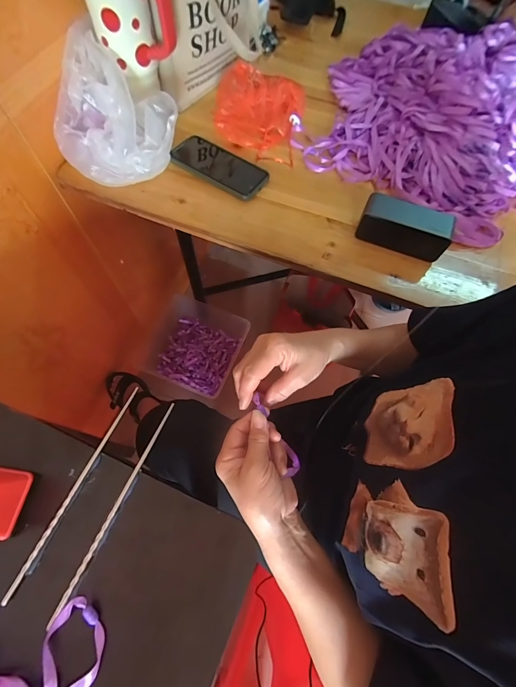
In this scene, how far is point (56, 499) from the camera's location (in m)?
0.33

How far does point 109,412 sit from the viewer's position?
3.186 feet

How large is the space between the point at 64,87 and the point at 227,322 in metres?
0.75

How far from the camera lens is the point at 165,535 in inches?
12.93

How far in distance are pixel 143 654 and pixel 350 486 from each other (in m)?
0.32

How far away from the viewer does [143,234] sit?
34.21 inches

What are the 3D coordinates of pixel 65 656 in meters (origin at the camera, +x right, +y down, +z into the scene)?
(-0.171, 0.278, 0.284)

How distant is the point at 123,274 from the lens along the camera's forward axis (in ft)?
2.82

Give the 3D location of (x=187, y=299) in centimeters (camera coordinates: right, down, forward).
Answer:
(-25.9, -16.3, 116.8)

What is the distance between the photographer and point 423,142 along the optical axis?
0.55 meters

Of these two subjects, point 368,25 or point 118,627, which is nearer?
point 118,627

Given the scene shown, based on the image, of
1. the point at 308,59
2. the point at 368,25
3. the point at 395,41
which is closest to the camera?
the point at 395,41

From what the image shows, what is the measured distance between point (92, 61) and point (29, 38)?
93mm

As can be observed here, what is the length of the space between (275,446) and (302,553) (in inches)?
4.09

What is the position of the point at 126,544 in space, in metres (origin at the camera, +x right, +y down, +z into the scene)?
(-0.132, 0.201, 0.320)

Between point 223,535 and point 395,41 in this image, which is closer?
point 223,535

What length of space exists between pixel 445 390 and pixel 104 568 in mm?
360

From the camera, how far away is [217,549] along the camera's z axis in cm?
32.6

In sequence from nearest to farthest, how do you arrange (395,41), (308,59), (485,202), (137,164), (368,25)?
(137,164) → (485,202) → (395,41) → (308,59) → (368,25)

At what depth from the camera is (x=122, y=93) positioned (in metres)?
0.47

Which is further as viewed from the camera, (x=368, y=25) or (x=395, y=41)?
(x=368, y=25)

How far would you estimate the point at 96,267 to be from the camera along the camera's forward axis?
0.74 m

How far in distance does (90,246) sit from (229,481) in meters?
0.61
